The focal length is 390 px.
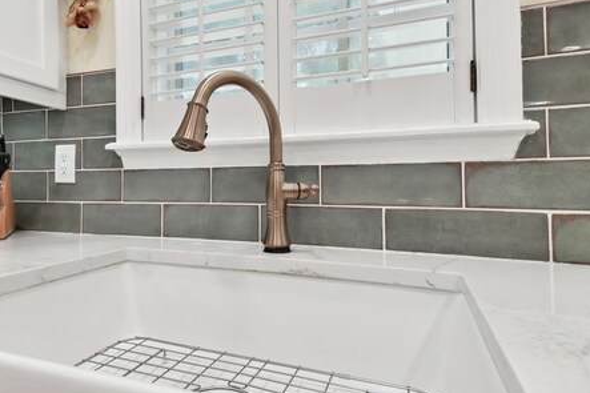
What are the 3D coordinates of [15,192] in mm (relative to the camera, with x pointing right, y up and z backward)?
(-968, 13, -1317)

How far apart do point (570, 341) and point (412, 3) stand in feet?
2.52

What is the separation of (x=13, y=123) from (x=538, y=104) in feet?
5.07

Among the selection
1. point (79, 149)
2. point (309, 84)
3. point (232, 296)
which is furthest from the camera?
point (79, 149)

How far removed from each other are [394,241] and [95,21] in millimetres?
1124

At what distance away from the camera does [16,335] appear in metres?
0.66

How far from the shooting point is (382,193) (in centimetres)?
94

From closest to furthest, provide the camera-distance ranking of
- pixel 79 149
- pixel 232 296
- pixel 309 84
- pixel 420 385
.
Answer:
pixel 420 385, pixel 232 296, pixel 309 84, pixel 79 149

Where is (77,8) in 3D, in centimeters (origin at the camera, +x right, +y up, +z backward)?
(-67, 58, -119)

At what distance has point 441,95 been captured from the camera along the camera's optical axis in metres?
0.91

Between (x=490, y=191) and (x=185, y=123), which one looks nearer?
(x=185, y=123)

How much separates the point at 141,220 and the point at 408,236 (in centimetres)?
75

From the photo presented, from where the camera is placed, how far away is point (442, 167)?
900 millimetres

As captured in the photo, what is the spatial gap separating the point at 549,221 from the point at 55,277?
3.25 ft

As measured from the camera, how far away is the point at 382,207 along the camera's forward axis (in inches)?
36.9

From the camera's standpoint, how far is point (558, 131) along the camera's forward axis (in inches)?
32.7

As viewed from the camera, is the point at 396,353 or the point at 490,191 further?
the point at 490,191

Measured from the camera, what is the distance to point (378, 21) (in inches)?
36.9

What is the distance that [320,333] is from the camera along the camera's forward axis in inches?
30.7

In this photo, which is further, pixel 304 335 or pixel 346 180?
pixel 346 180

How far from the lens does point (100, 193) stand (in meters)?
1.21

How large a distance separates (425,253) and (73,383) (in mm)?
748

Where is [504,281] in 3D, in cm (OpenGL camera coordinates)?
(34, -14, -66)
